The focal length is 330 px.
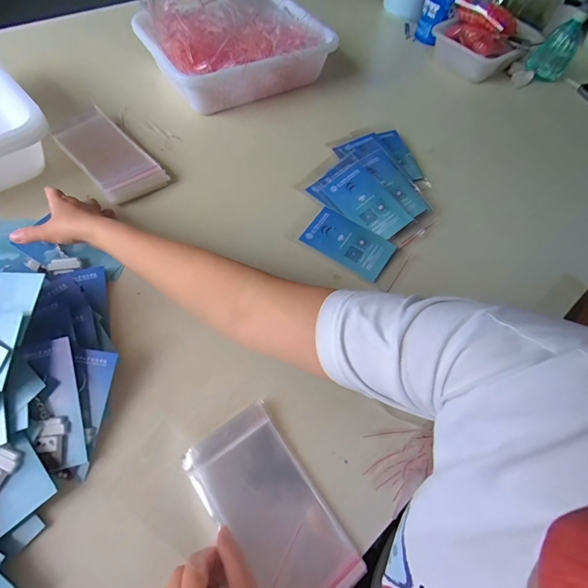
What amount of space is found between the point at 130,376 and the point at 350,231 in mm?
372

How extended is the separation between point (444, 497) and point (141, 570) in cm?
29.9

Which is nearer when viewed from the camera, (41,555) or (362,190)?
(41,555)

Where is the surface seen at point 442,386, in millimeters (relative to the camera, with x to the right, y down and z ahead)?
(100, 62, 224)

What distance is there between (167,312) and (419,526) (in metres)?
0.347

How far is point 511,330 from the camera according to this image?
0.211 m

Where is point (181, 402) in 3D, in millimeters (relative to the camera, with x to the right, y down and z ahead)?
(-132, 128, 392)

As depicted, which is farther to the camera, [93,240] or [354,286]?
[354,286]

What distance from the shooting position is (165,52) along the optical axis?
597mm

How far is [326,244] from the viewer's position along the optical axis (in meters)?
0.515

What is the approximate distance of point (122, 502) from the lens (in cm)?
34.6

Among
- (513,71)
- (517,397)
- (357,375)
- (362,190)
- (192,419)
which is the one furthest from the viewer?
(513,71)

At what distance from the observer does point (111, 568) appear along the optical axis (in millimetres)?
322

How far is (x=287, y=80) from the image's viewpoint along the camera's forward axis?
2.301ft

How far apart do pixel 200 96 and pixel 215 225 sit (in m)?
0.280

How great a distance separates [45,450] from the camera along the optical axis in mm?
344

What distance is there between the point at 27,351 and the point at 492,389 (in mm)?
440

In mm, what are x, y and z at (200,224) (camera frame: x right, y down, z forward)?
(-148, -110, 527)

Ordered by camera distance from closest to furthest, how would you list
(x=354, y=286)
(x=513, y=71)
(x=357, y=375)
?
1. (x=357, y=375)
2. (x=354, y=286)
3. (x=513, y=71)

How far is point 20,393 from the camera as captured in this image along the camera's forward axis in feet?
1.130

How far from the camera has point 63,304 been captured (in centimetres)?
39.0

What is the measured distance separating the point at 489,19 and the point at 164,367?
96.2 centimetres

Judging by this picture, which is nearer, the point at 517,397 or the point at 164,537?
the point at 517,397
